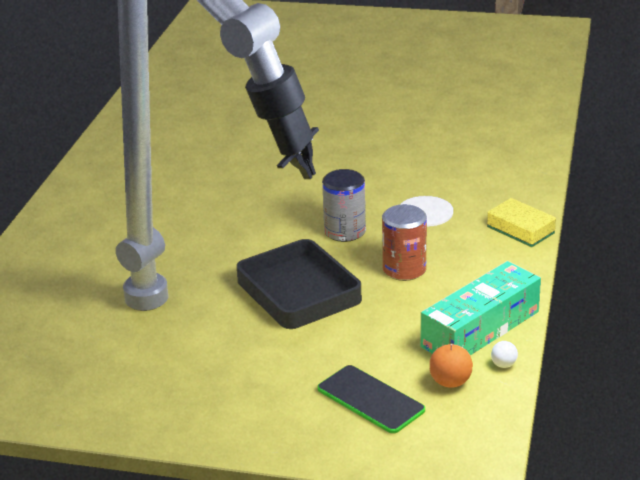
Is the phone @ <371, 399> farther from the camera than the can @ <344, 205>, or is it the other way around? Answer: the can
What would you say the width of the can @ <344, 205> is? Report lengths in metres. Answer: 0.07 metres
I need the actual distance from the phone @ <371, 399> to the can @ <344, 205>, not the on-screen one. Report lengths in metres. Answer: 0.45 metres
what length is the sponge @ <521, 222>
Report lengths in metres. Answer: 0.11 metres
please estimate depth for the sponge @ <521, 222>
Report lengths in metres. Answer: 2.33 metres
